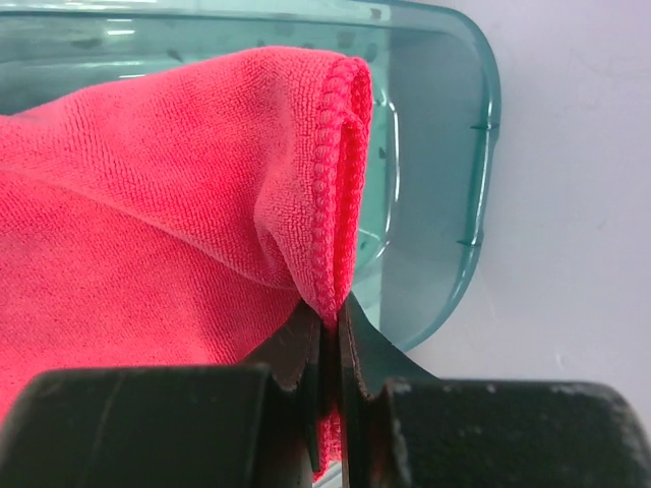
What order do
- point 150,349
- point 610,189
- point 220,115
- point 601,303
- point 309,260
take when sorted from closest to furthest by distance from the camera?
point 309,260, point 220,115, point 150,349, point 610,189, point 601,303

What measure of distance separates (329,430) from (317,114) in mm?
89

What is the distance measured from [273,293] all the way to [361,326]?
60 mm

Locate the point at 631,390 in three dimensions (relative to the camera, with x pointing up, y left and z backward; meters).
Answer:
(-0.104, -0.220, -0.292)

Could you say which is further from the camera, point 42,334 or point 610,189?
point 610,189

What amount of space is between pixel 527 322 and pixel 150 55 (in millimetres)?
343

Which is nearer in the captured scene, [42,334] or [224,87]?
[224,87]

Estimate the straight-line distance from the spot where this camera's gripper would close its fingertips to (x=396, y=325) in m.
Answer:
0.300

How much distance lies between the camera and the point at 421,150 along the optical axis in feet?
1.145

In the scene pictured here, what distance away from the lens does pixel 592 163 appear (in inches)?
10.64

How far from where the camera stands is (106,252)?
0.152 m

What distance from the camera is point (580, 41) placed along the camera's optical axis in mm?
257

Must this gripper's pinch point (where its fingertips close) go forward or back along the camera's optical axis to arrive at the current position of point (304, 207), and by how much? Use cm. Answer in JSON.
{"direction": "back", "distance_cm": 3.7}

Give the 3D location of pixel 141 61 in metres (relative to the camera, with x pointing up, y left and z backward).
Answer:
(0.106, 0.108, -0.223)

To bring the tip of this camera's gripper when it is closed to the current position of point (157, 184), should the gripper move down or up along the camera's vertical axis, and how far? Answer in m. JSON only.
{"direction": "up", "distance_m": 0.041}

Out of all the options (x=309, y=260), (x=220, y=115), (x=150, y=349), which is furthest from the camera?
(x=150, y=349)

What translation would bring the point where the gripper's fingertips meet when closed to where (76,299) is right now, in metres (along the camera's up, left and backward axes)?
(-0.001, 0.098, -0.003)

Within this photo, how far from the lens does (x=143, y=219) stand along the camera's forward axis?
0.142 m

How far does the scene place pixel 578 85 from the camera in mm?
265

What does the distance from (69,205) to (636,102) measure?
308mm

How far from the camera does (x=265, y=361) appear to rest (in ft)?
0.268

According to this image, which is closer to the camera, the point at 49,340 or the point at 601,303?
the point at 49,340

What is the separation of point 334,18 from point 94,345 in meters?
0.257

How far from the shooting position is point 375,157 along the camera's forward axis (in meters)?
0.353

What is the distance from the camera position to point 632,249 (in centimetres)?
26.6

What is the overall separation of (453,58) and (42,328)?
0.304 metres

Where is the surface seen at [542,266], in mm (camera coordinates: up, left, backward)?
(-13, -168, -319)
